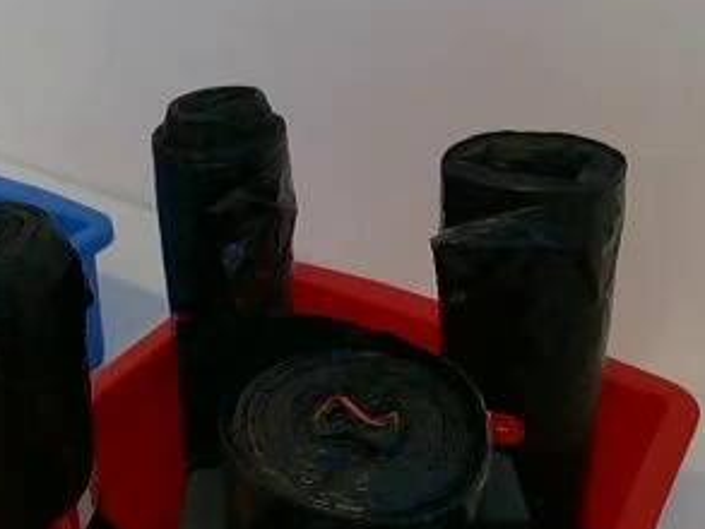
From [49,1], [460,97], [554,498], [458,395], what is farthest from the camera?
[49,1]

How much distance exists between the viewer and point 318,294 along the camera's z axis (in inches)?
14.67

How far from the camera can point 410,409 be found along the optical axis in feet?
0.49

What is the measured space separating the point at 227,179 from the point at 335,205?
0.21m

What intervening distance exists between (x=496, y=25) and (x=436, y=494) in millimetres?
287

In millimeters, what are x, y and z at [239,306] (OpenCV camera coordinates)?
(-34, 12, 287)

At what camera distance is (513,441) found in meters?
0.27

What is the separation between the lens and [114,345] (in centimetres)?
45.5

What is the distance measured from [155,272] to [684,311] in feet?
0.86

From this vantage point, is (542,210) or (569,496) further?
(569,496)

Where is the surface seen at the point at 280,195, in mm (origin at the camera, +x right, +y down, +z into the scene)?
(-22, -21, 285)

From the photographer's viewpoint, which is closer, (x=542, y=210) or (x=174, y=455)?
(x=542, y=210)

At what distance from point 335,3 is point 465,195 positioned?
0.22 meters

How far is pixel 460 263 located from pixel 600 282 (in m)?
0.04

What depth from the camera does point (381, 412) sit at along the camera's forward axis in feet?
0.49

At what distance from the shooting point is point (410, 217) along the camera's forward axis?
0.46 meters

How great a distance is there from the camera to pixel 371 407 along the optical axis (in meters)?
0.15

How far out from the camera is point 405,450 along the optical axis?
14.6 centimetres

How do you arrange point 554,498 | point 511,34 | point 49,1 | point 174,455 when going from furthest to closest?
point 49,1 → point 511,34 → point 174,455 → point 554,498

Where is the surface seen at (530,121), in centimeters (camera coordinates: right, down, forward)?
(7.6, -6.1, 40.4)

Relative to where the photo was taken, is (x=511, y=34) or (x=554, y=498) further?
(x=511, y=34)

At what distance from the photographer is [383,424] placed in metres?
0.15

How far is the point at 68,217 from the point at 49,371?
0.699 feet
